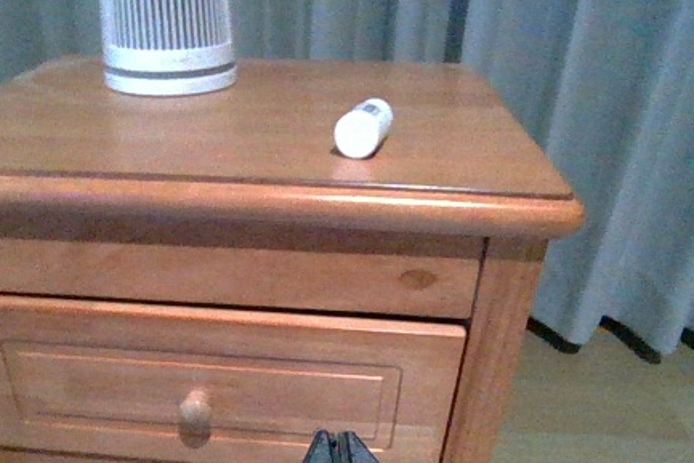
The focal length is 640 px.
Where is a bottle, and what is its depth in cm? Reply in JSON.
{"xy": [363, 128], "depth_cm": 42.1}
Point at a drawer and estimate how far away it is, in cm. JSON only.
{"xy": [194, 385], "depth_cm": 48.6}
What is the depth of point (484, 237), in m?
0.405
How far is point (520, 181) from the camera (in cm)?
40.3
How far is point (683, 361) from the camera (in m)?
1.071
